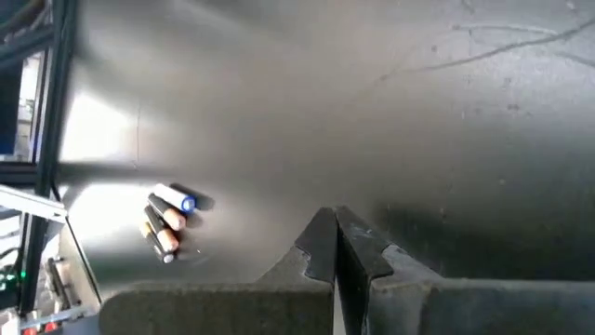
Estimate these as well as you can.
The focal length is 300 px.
(1) What is the depth value of the spot at pixel 545,137?
1) 2.2 cm 2) 16.6 cm 3) 8.5 cm 4) 4.3 cm
Solution: 3) 8.5 cm
(2) In this picture, how far from the camera is the spot at pixel 210,218?
1) 39.3 cm 2) 19.3 cm 3) 163.1 cm 4) 80.1 cm
Solution: 2) 19.3 cm
(3) The spot at pixel 321,122 is how far from the camera?
1) 20.5 cm 2) 45.3 cm 3) 13.8 cm 4) 30.5 cm
Solution: 3) 13.8 cm
(4) what is distance of the spot at pixel 244,175 to the camera
1) 17.3 cm 2) 35.4 cm
Solution: 1) 17.3 cm
